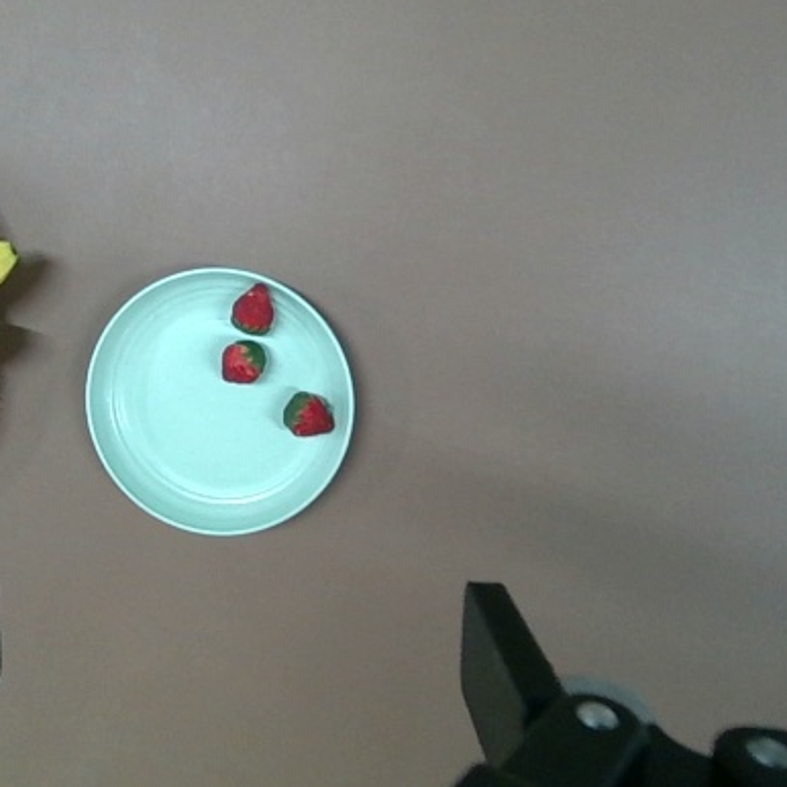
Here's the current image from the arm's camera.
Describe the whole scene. A pale mint-green plate holding three red strawberries with green tops rests on a plain brownish-grey surface. Part of a black gripper with silver screws shows in the bottom right corner. At the left edge, the tip of something yellow is just in view, with dark shadows beside it.
Distance from the end of the fingers to the pale mint-green round plate at (176,443), please. Answer in a sentence. Measured from the fingertips, the pale mint-green round plate at (176,443) is 45.0 centimeters away.
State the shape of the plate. Round, like a circle
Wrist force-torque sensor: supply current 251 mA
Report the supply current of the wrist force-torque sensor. The supply current is 251 mA.
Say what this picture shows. Three strawberries sit on a pale mint-green plate on a plain brownish-grey surface, with part of a black gripper at the bottom right.
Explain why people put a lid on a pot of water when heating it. A lid traps heat and steam, so the water boils sooner.
